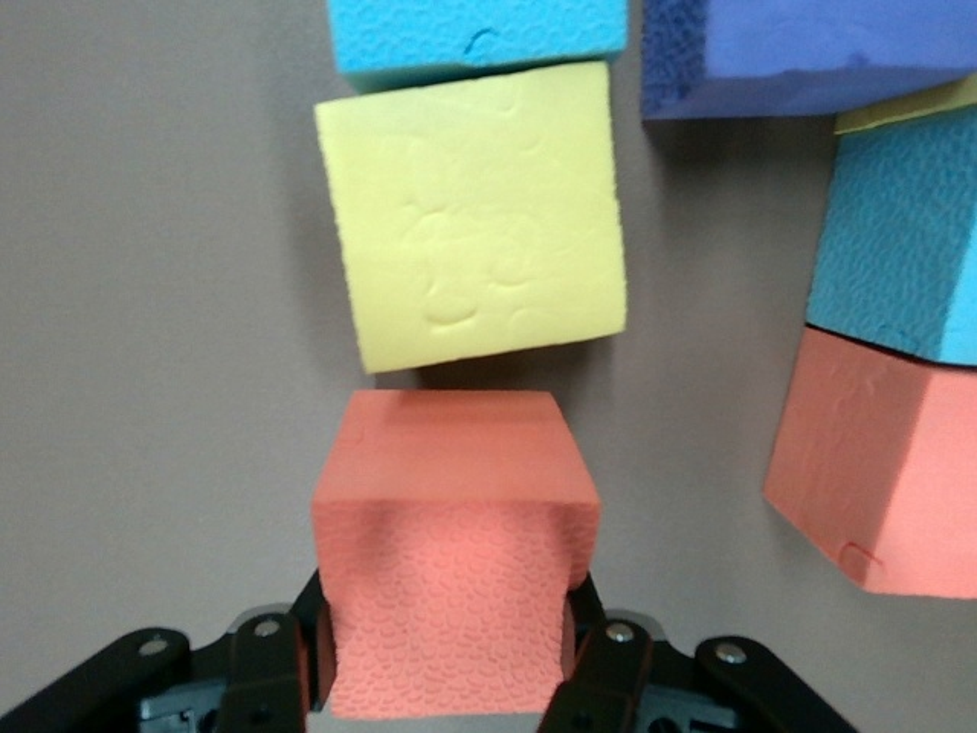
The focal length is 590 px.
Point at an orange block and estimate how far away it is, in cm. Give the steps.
Pixel: (455, 504)
Opposite edges: (318, 555), (590, 555)
Size in the image = 590 - 318 = 272 px
Real size ≈ 5.7 cm
Depth = focal length × real size / size in the image = 590 × 5.7 / 272 = 12.4 cm
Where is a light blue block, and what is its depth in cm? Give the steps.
Pixel: (391, 45)
Opposite edges: (333, 45), (623, 45)
Size in the image = 623 - 333 = 290 px
Real size ≈ 5.8 cm
Depth = focal length × real size / size in the image = 590 × 5.8 / 290 = 11.8 cm
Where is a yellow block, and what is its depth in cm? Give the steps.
Pixel: (473, 187)
Opposite edges: (341, 239), (614, 195)
Size in the image = √((614 - 341)² + (239 - 195)²) = 277 px
Real size ≈ 6.0 cm
Depth = focal length × real size / size in the image = 590 × 6.0 / 277 = 12.8 cm
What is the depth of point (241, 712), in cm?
8.7
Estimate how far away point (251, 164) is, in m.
0.179
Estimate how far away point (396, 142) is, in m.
0.125
